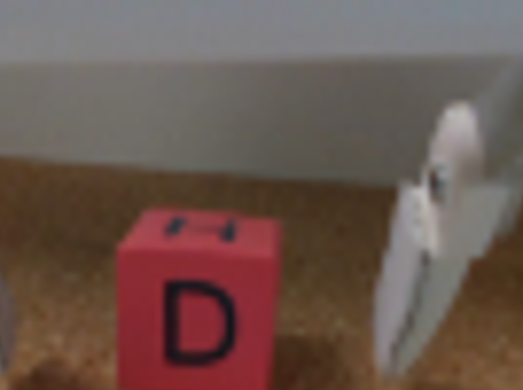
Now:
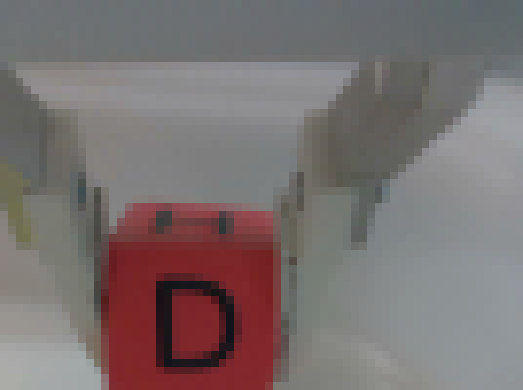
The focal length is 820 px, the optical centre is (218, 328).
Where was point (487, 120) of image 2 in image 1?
out of view
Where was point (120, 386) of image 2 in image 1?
moved
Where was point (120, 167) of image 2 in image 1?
out of view
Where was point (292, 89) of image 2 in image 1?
out of view
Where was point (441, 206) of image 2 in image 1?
out of view
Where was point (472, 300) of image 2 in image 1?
out of view
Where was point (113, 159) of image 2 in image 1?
out of view
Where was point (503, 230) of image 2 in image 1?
out of view
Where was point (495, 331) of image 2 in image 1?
out of view
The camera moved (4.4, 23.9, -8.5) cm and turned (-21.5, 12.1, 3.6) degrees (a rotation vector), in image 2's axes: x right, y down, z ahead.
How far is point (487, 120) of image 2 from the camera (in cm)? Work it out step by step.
Match in image 1: out of view, so can't triangulate
Depth by eye ≈ 27.8 cm
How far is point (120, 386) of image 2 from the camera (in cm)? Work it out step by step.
Match in image 1: it moved, so can't triangulate
Depth by eye ≈ 17.9 cm
